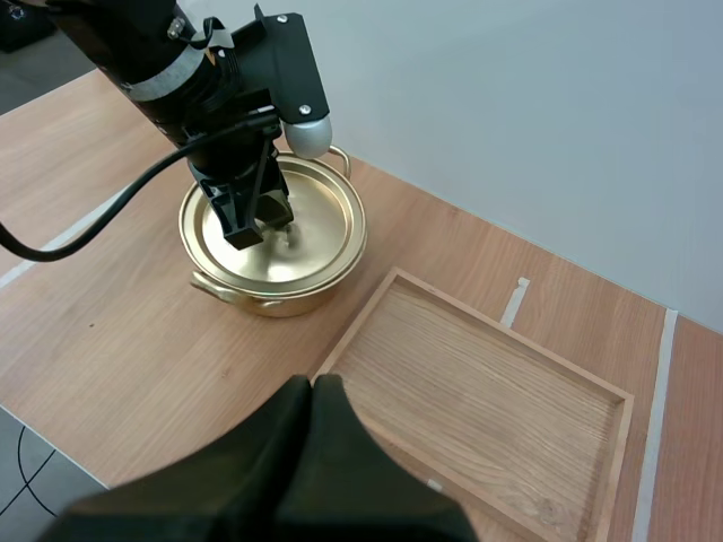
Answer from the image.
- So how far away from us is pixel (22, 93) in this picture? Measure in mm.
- The camera is 1648mm from pixel (22, 93).
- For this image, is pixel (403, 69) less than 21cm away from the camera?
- no
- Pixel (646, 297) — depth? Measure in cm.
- Approximately 50.3cm.
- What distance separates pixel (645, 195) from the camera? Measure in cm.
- 42.1cm from the camera.
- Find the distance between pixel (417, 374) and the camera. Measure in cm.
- About 41.0cm from the camera.
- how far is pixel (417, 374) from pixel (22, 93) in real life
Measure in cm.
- 199.4cm
